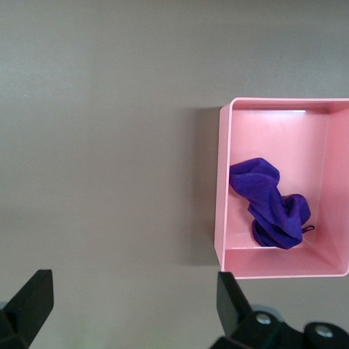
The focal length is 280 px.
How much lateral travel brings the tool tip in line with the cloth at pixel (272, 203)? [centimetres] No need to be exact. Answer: Probably 23 cm right.
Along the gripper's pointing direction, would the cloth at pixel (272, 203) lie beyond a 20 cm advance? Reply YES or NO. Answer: YES
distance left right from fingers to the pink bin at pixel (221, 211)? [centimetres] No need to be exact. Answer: Should be 14 cm right.
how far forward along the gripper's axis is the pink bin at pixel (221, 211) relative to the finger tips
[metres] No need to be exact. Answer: 0.36 m forward.
